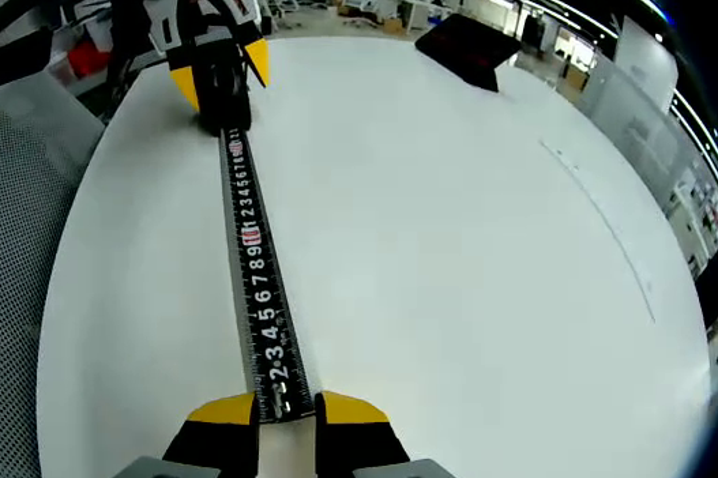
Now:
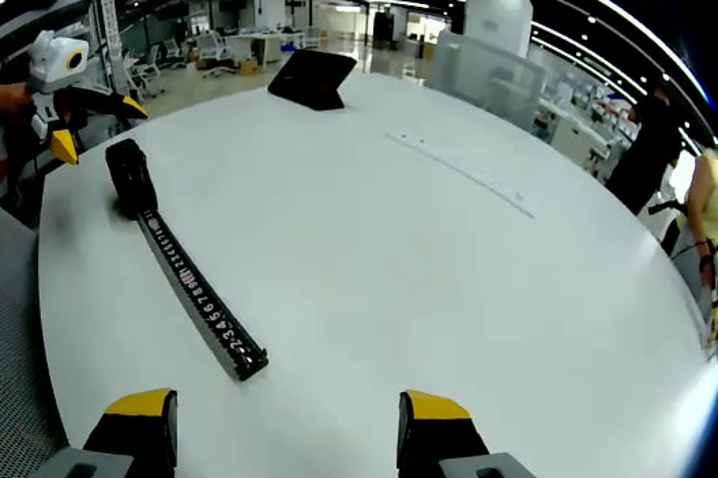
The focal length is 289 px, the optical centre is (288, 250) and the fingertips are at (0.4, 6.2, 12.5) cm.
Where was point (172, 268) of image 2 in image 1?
[235, 216]
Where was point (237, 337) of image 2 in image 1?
[286, 363]
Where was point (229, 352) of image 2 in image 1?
[264, 378]
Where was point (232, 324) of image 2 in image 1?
[286, 339]
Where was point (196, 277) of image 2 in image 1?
[264, 240]
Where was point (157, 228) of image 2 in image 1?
[238, 153]
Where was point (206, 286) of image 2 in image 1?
[271, 261]
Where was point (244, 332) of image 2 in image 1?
[298, 360]
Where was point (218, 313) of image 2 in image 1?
[273, 312]
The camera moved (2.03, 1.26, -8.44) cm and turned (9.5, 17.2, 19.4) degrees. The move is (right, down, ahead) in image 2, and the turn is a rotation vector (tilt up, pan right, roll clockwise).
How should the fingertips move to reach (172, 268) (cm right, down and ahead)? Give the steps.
Match in image 1: (235, 216)
Lens distortion: too large to triangulate
Depth ≈ 24.8 cm
Right of the camera ≈ -10.6 cm
Down from the camera ≈ 1.7 cm
Offset = (right, down, depth) - fingertips = (-10.6, 1.7, 24.8) - (0.4, 6.2, 12.5) = (-11.0, -4.5, 12.3) cm
If I closed now, would that point be between the fingertips? no
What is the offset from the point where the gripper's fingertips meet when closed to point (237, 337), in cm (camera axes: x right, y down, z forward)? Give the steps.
Match in image 1: (286, 363)
Lens distortion: small
Corrected for the turn = (286, 363) rotated by (-9.5, -17.2, -19.4) degrees = (246, 435)
Disparity in y = 435 - 337 = 98 px
Pixels from centre = 435 - 250 = 185 px
Depth = (focal length × move down - pixels from centre × move ahead) / disparity = (289 × 1.26 - 185 × (-8.44)) / 98 = (364.14 - (-1561.4)) / 98 = 1925.54 / 98 = 19.6 cm
Right of the camera ≈ -3.6 cm
Down from the camera ≈ 6.2 cm
Offset = (right, down, depth) - fingertips = (-3.6, 6.2, 19.6) - (0.4, 6.2, 12.5) = (-4.0, 0.0, 7.1) cm
If I closed now, would that point be between the fingertips? no
